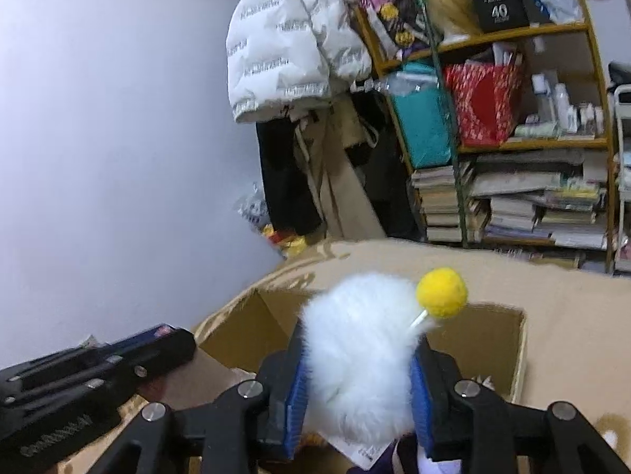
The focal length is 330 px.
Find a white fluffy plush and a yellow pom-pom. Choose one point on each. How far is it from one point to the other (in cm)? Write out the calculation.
White fluffy plush: pixel (359, 357), depth ≈ 9.6 cm
Yellow pom-pom: pixel (441, 293), depth ≈ 9.7 cm
Gap in the image plane ≈ 3.2 cm
Depth gap = 9.7 − 9.6 = 0.1 cm
Total distance = √(gap in the image plane² + depth gap²) = √(3.2² + 0.1²) = 3.2 cm
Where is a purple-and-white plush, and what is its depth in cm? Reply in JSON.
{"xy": [412, 468], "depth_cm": 13.8}
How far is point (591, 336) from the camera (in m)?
0.255
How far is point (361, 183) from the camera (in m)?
1.174
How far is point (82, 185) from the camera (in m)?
0.850
